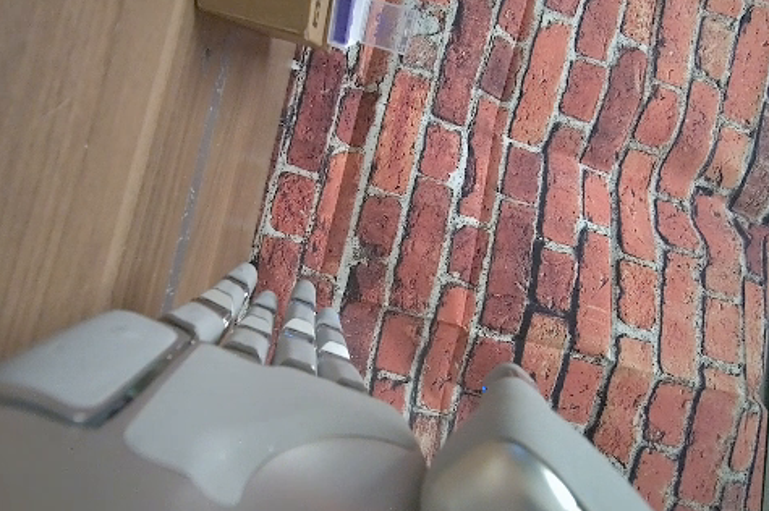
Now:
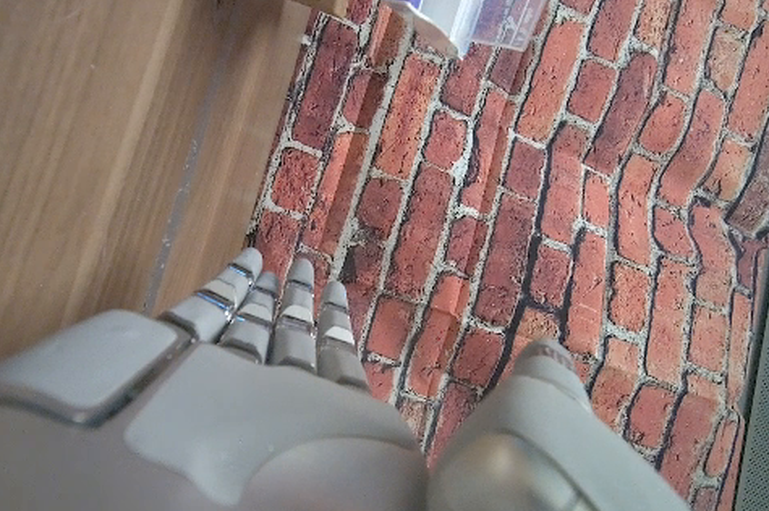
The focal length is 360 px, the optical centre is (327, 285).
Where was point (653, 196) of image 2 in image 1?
[654, 190]
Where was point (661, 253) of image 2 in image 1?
[666, 247]
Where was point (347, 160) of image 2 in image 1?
[343, 180]
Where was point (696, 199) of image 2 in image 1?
[698, 189]
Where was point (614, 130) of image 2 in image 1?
[609, 127]
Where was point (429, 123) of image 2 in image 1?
[423, 137]
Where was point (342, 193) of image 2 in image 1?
[341, 213]
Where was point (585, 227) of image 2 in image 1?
[587, 227]
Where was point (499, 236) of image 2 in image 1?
[501, 244]
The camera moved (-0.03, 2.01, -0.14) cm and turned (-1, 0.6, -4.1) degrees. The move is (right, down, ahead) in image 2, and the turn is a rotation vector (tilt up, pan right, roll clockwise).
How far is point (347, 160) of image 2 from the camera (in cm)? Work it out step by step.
In image 1: (343, 180)
Lens distortion: small, but non-square pixels can throw off triangulation
Depth ≈ 55.1 cm
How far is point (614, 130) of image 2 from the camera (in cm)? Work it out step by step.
In image 1: (609, 127)
Lens distortion: small, but non-square pixels can throw off triangulation
Depth ≈ 59.3 cm
